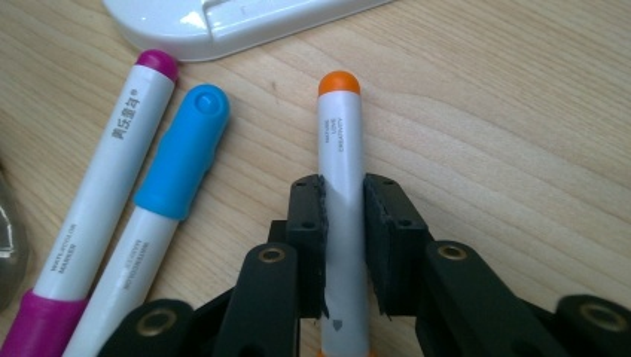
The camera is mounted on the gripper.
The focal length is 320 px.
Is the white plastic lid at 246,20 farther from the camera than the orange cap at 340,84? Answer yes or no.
yes
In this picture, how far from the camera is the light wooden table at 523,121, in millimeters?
Roughly 117 millimeters from the viewpoint.
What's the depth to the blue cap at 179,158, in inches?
The depth is 4.2 inches.
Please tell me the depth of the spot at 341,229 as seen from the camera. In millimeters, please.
86 millimeters.
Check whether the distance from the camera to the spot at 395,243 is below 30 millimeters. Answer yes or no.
no
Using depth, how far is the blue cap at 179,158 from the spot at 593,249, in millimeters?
I'd say 140 millimeters.
